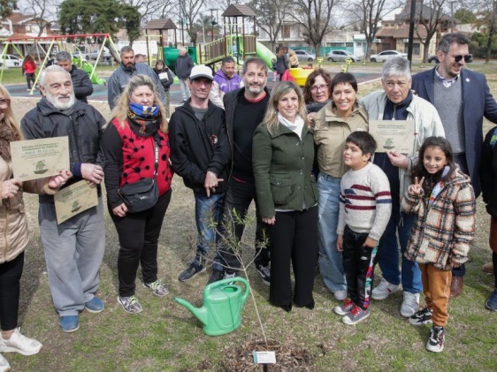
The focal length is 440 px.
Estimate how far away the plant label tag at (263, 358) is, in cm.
269.6
